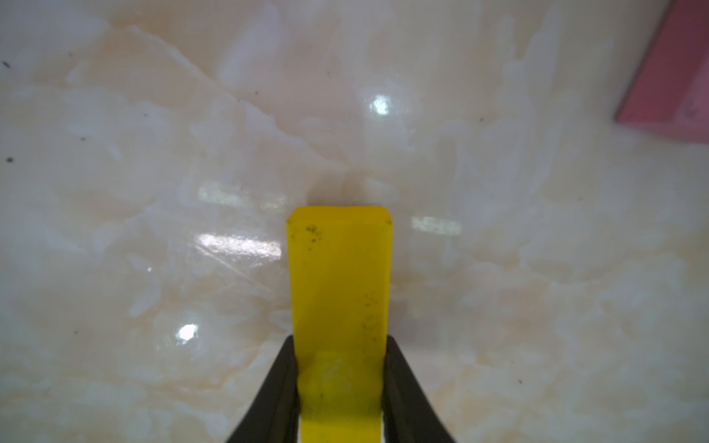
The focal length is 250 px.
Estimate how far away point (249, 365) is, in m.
0.106
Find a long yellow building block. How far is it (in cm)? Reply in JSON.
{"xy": [338, 239], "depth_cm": 6.9}
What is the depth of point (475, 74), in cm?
7.6
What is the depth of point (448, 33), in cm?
7.3
